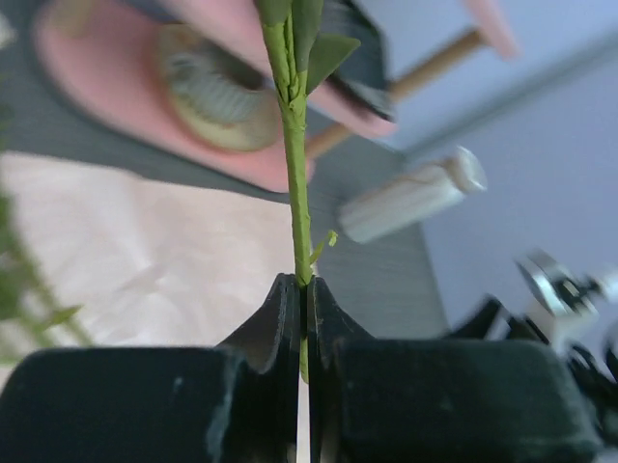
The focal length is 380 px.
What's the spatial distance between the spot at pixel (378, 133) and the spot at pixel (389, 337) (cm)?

36.8 centimetres

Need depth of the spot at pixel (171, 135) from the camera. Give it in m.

0.442 metres

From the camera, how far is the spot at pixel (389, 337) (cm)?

66.9 centimetres

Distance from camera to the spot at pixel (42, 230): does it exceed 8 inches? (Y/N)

Y

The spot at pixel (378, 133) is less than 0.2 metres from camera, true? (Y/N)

N

